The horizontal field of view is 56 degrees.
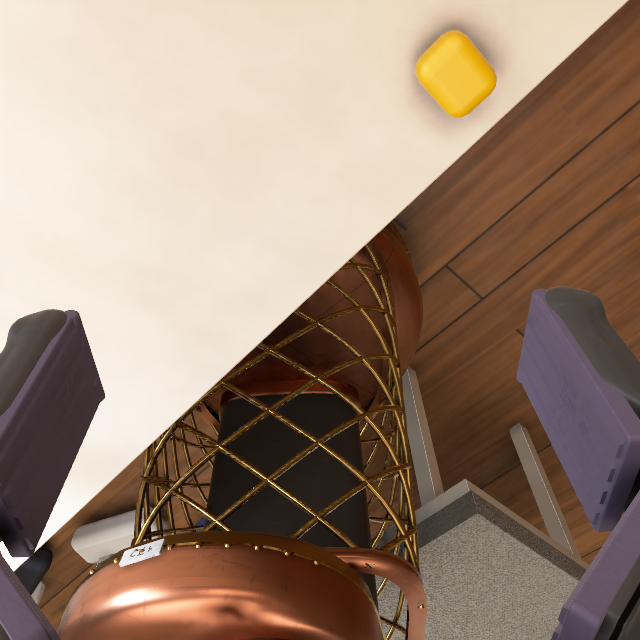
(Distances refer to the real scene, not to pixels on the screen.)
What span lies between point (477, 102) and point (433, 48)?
0.135 feet

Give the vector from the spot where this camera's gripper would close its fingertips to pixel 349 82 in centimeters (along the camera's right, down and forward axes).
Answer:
(2.1, -15.4, 24.2)

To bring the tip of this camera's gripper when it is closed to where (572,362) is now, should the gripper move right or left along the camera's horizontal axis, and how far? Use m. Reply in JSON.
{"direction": "right", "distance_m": 0.049}

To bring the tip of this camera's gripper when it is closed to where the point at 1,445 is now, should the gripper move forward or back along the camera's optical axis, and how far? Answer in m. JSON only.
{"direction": "back", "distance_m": 0.038}

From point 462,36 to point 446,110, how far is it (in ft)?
0.137

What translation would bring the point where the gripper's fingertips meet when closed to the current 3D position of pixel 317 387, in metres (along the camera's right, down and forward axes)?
(-0.002, 0.132, 1.094)

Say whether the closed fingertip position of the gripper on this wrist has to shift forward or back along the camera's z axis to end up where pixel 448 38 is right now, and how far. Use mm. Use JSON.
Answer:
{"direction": "forward", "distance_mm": 211}

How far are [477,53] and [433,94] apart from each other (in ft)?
0.107

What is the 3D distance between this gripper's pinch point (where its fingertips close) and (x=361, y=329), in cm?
104.7

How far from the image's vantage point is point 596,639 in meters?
0.072

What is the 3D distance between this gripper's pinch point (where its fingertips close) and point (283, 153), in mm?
292

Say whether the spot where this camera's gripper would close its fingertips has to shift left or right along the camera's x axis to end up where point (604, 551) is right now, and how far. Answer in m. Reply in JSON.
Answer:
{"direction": "right", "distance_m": 0.039}

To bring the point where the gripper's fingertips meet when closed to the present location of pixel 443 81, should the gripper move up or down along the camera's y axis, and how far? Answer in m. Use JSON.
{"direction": "up", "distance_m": 0.145}

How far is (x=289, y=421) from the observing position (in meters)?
0.792

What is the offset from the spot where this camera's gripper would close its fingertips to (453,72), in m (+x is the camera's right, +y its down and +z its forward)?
(0.080, -0.149, 0.216)

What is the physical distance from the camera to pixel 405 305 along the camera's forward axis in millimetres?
1157

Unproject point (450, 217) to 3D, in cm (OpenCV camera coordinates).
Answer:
(27.3, -21.5, 126.6)

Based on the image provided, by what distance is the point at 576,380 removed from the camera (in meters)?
0.109

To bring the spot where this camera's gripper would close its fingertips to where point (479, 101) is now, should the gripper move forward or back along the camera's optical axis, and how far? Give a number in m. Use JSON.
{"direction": "forward", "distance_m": 0.228}

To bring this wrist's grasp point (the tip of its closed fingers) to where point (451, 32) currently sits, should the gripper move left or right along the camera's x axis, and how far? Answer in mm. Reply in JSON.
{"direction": "right", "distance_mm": 79}
